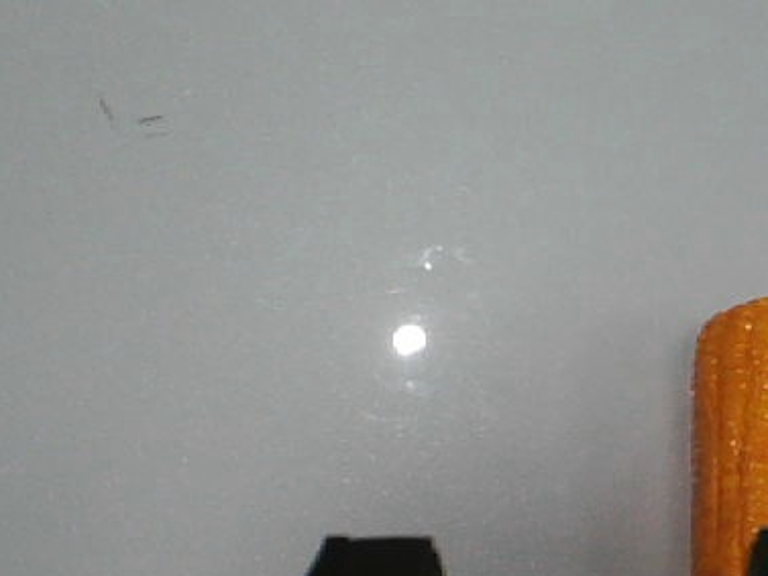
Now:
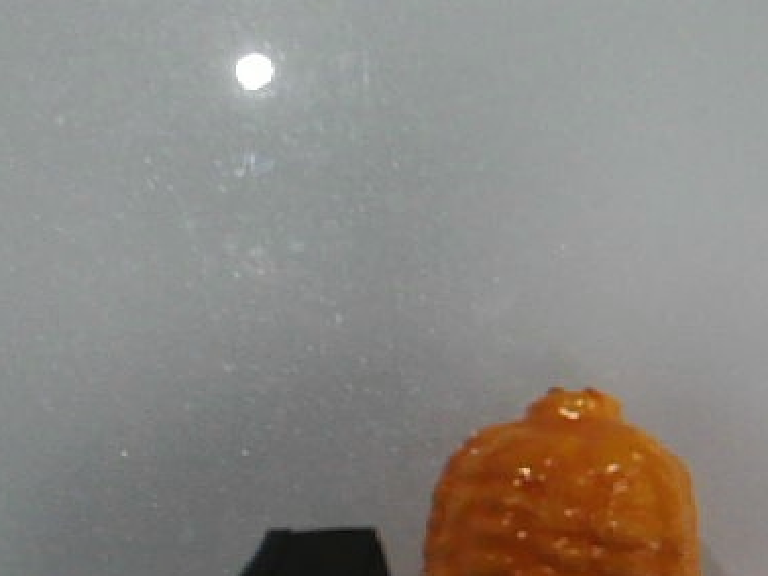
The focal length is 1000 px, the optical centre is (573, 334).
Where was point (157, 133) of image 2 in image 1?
[537, 207]
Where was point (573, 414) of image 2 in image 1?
[763, 295]
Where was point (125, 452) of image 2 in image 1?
[525, 348]
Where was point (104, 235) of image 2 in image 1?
[512, 252]
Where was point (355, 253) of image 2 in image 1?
[638, 260]
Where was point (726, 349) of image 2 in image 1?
out of view
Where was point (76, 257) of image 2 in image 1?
[498, 262]
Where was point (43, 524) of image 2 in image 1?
[486, 379]
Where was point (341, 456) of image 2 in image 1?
[634, 353]
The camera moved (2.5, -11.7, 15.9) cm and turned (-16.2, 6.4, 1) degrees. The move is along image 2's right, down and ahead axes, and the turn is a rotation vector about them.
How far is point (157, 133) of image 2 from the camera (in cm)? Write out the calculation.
In image 1: (537, 207)
Lens distortion: small
Corrected for the turn = (537, 207) rotated by (16.2, -6.4, -1) degrees = (411, -101)
Shift in x = 411 - 157 = 254 px
Pixels from centre = 411 - 573 = -162 px
Depth = (focal length × move right - pixels from centre × move ahead) / shift = (1000 × 2.5 - (-162) × 15.9) / 254 = (2500 - (-2575.8)) / 254 = 5075.8 / 254 = 20.0 cm
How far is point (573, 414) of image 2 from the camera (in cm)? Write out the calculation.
In image 1: (763, 295)
Lens distortion: small
Corrected for the turn = (763, 295) rotated by (16.2, -6.4, -1) degrees = (652, 1)
Shift in y = 1 - 414 = -413 px
Pixels from centre = 1 - 334 = -333 px
Depth = (focal length × move down - pixels from centre × move ahead) / shift = (1000 × (-11.7) - (-333) × 15.9) / (-413) = (-11700 - (-5294.7)) / (-413) = -6405.3 / (-413) = 15.5 cm
